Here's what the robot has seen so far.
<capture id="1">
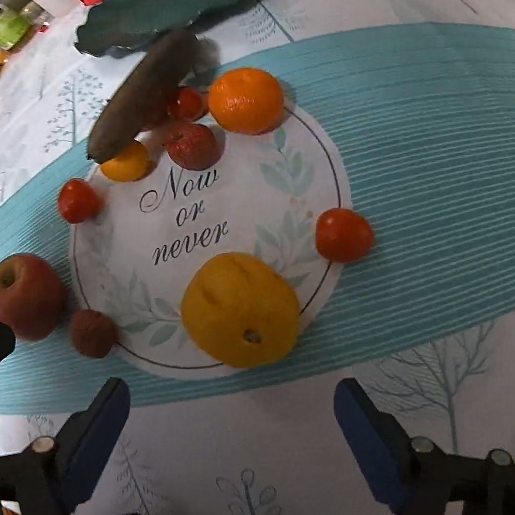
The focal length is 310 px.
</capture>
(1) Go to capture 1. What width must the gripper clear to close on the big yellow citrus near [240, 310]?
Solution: roughly 5.4 cm
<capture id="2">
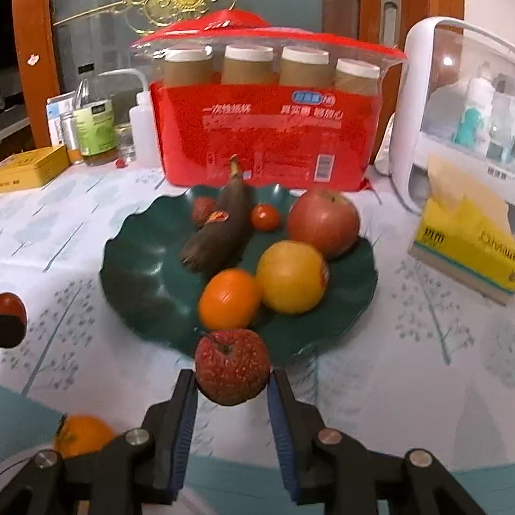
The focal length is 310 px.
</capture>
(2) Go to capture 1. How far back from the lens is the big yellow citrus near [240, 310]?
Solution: roughly 12.3 cm
